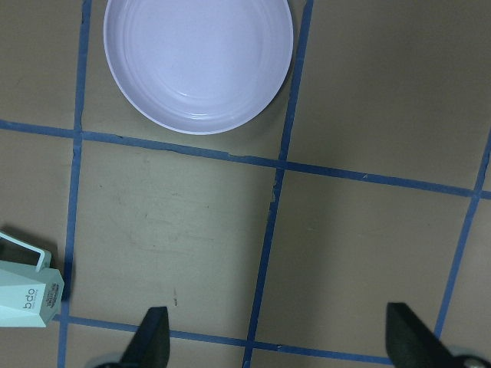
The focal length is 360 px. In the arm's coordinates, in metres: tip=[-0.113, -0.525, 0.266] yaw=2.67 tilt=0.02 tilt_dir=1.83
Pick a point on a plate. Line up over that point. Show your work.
Plate: at (200, 65)
Spot straight below the gripper: (255, 202)
Gap right in the picture ≈ -0.059 m
Gap up in the picture ≈ 0.161 m
Picture right, in the arm's axes = (cos(yaw), sin(yaw)) = (cos(2.67), sin(2.67)) = (-0.891, 0.454)
Picture up, in the arm's axes = (-sin(yaw), cos(yaw)) = (-0.454, -0.891)
Move = gap right × picture right + gap up × picture up = -0.059 × (-0.891, 0.454) + 0.161 × (-0.454, -0.891) = (-0.021, -0.170) m
New position = tip + move = (-0.113, -0.525) + (-0.021, -0.170) = (-0.134, -0.695) m
Length of the move = √((-0.021)² + (-0.170)²) = 0.171 m
Lined up before the move (within 0.02 m)? 0.171 ≥ 0.02, so no
